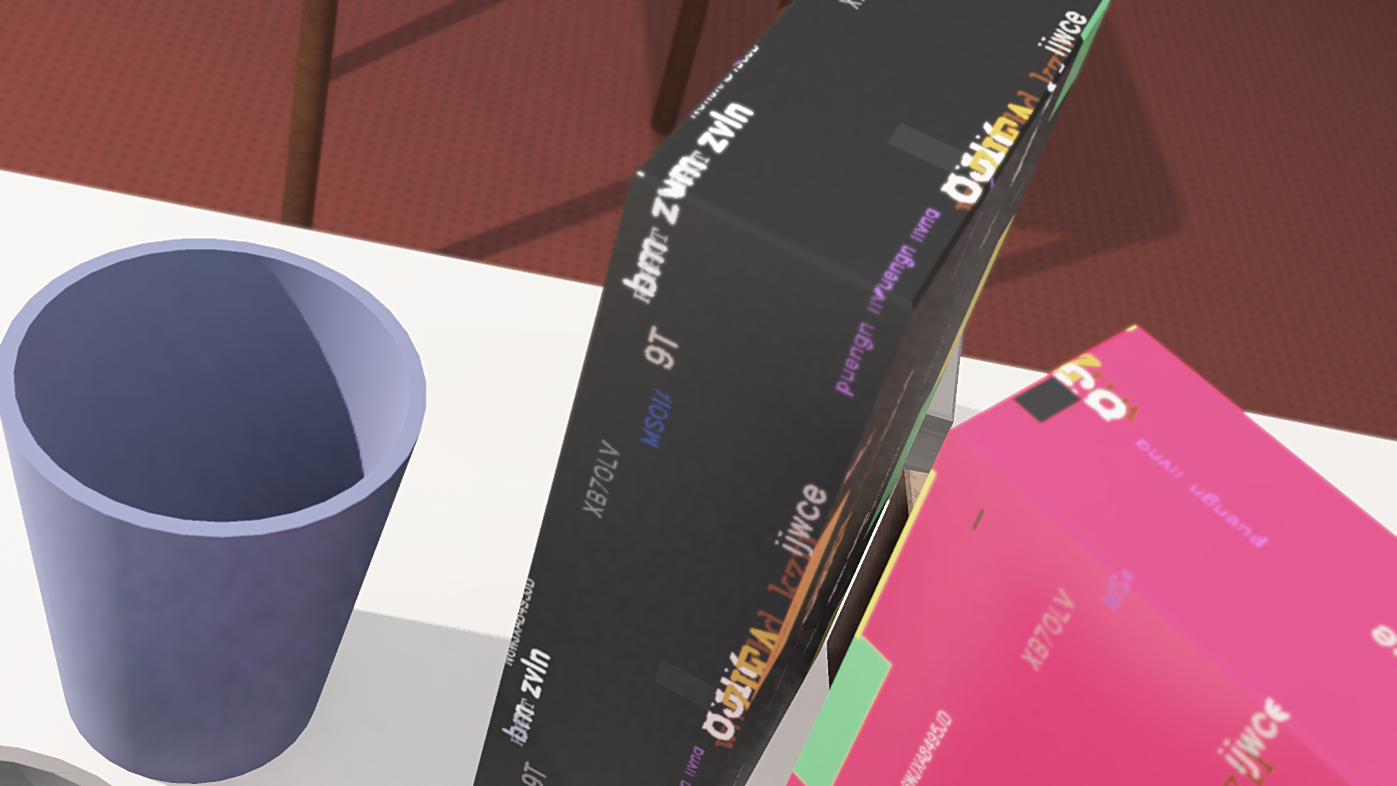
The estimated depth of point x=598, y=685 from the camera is 302 mm.
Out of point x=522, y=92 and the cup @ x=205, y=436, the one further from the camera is point x=522, y=92.
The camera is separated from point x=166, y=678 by 329 mm.
